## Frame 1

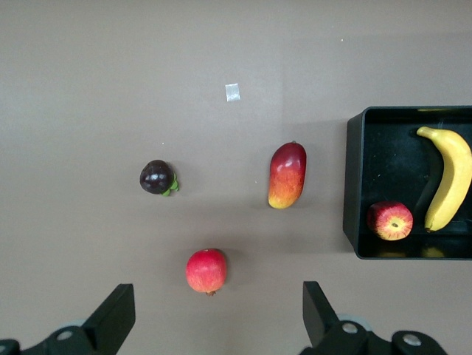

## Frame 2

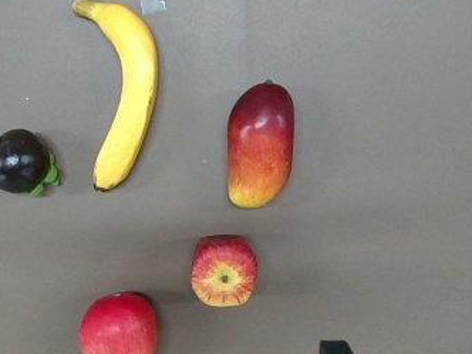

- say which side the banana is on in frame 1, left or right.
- right
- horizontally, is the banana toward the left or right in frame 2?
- left
